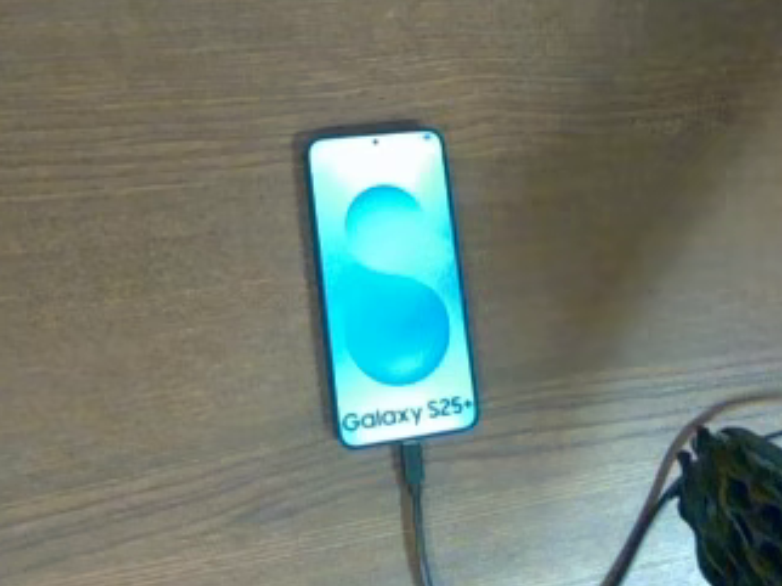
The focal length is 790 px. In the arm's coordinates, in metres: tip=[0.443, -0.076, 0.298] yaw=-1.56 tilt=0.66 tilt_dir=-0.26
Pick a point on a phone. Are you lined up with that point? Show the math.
Phone: pixel (394, 300)
Going straight down, the gripper lands at: (206, 358)
Gap right in the image: about 0.093 m
Gap up in the image: about 0.030 m
Image right, in the arm's axes = (cos(yaw), sin(yaw)) = (cos(-1.56), sin(-1.56)) = (0.011, -1.000)
Image up, in the arm's axes = (-sin(yaw), cos(yaw)) = (1.000, 0.011)
Move = gap right * image right + gap up * image up = 0.093 * (0.011, -1.000) + 0.030 * (1.000, 0.011) = (0.031, -0.093) m
Goal = tip + move = (0.443, -0.076) + (0.031, -0.093) = (0.474, -0.169) m
Distance to move = sqrt(0.031^2 + (-0.093)^2) = 0.098 m
Lined up (within 0.02 m)? 0.098 >= 0.02, so no
